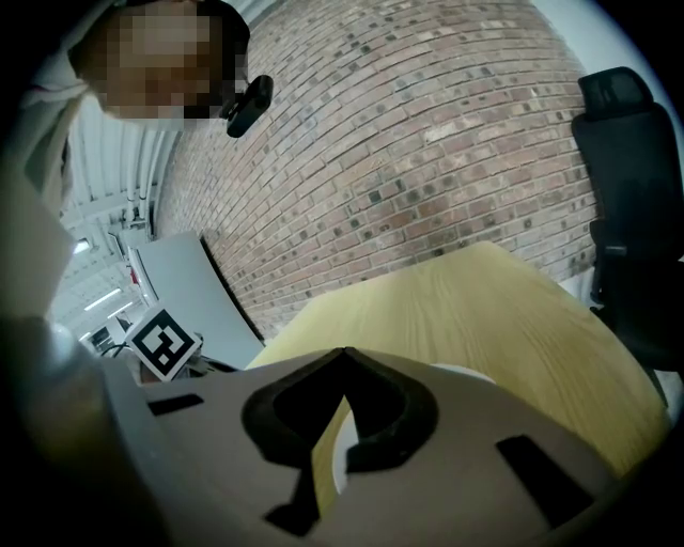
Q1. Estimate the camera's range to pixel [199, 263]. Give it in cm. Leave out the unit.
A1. 103.5

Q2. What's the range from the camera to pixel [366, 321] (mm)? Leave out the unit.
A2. 313

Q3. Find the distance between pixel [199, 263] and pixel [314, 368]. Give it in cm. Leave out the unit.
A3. 149.1

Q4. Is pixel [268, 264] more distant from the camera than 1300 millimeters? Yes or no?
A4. No.

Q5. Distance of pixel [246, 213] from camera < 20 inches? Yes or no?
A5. No.

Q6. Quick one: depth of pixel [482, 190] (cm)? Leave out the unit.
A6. 43.4

